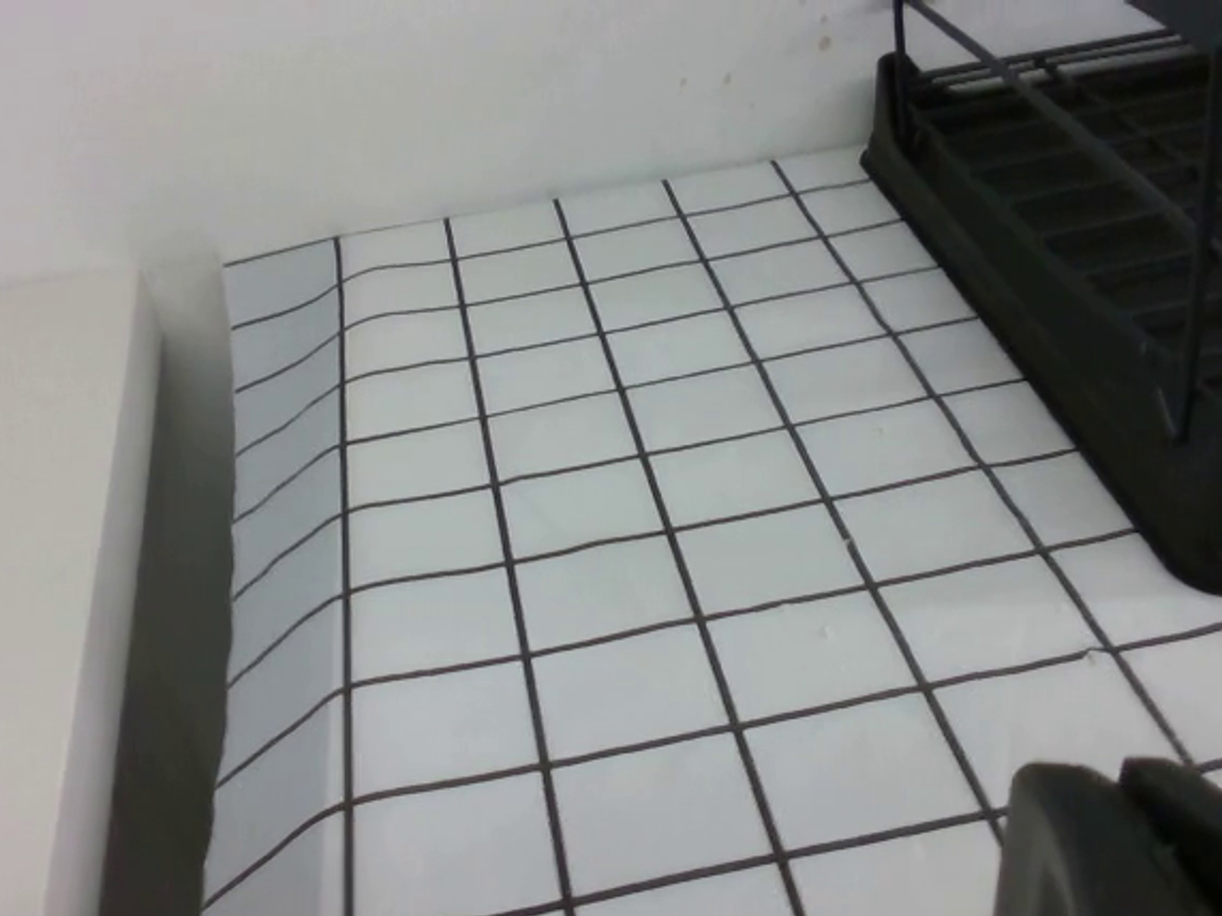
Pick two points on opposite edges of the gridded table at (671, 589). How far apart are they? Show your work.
Actual size ≈ 25.3 cm
Edge pixels: (236, 589), (1186, 589)
Size in the image = 1186 − 236 = 950 px
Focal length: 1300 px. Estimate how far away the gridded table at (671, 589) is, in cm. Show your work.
Distance = focal length × actual size / size in the image = 1300 × 25.3 / 950 = 34.6 cm
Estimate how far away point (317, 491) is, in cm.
39.6
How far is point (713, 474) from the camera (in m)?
0.384
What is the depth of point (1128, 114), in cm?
53.1
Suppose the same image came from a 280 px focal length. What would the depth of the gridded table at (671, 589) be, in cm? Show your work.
Distance = focal length × actual size / size in the image = 280 × 25.3 / 950 = 7.5 cm
